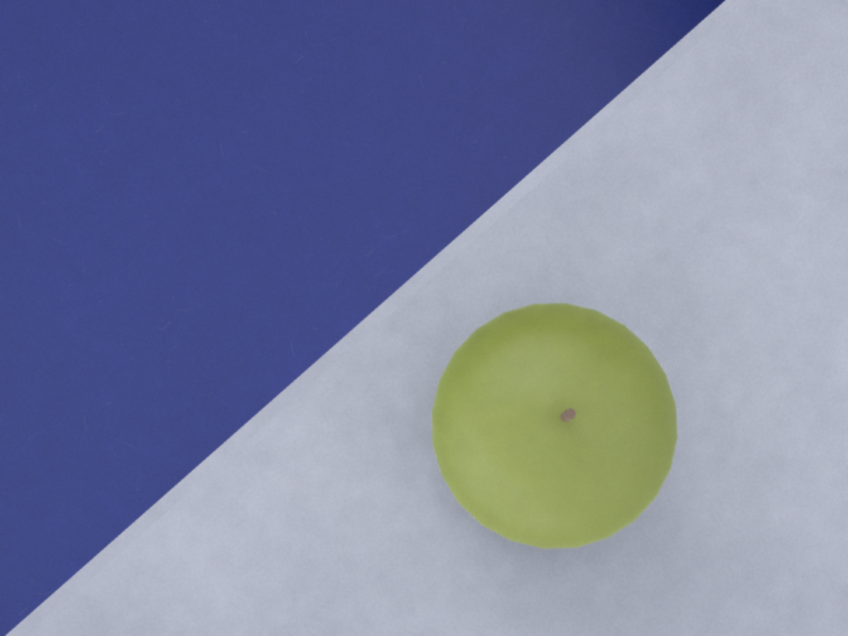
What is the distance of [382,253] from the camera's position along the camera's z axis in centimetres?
99.3

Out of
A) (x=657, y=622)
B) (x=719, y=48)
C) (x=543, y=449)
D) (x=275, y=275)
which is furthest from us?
(x=275, y=275)

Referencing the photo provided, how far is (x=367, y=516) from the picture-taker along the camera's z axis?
1.169ft

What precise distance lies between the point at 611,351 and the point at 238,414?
69.4cm

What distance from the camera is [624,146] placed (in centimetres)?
37.2

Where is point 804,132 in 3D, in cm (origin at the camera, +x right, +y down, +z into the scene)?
(11.2, -5.5, 37.3)

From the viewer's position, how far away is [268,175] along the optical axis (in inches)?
39.49

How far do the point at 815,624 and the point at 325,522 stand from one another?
0.14 meters

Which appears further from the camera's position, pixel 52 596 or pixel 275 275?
pixel 275 275

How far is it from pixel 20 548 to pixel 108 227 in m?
0.26

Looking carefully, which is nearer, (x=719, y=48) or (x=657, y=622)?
(x=657, y=622)

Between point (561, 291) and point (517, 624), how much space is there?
0.10m

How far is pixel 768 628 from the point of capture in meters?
0.35

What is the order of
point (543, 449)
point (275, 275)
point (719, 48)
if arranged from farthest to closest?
point (275, 275)
point (719, 48)
point (543, 449)

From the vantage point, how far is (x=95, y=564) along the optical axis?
13.95 inches

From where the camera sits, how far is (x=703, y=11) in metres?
1.02

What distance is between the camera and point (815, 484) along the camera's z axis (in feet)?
1.17

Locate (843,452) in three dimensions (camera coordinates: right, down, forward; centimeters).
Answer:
(11.9, 3.8, 35.9)

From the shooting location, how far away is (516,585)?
1.160 ft

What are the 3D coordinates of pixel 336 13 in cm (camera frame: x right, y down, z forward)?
(-7.1, -24.6, 102.3)

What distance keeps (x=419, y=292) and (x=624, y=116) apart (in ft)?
0.26

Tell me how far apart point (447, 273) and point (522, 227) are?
0.085 feet
